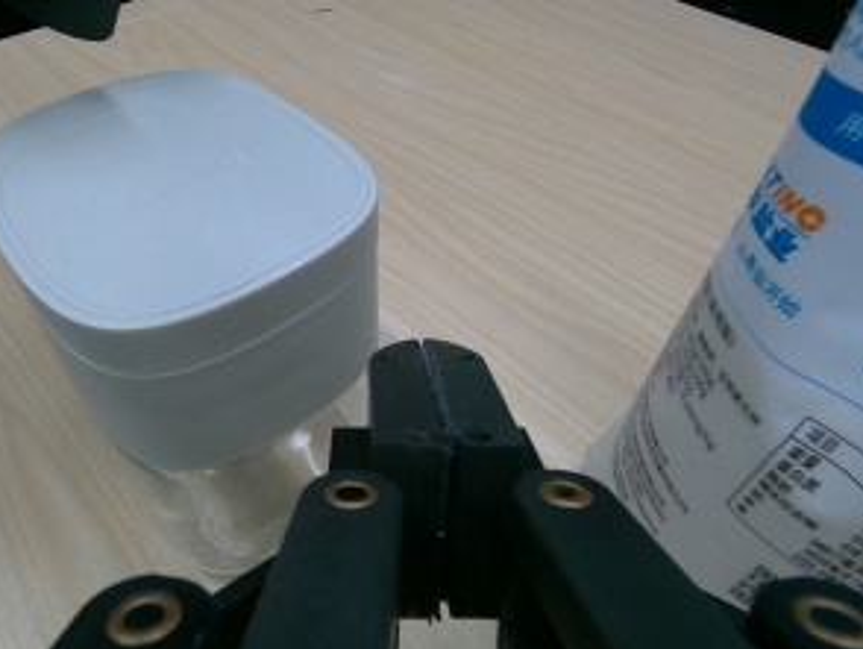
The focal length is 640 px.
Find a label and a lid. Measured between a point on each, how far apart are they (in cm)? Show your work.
Label: pixel (794, 459), depth ≈ 9.9 cm
Lid: pixel (165, 189), depth ≈ 13.2 cm
Gap in the image plane ≈ 11.9 cm
Depth gap = 13.2 − 9.9 = 3.3 cm
Total distance = √(gap in the image plane² + depth gap²) = √(11.9² + 3.3²) = 12.3 cm
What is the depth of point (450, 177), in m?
0.329
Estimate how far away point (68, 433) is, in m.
0.228
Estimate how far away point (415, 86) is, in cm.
39.1
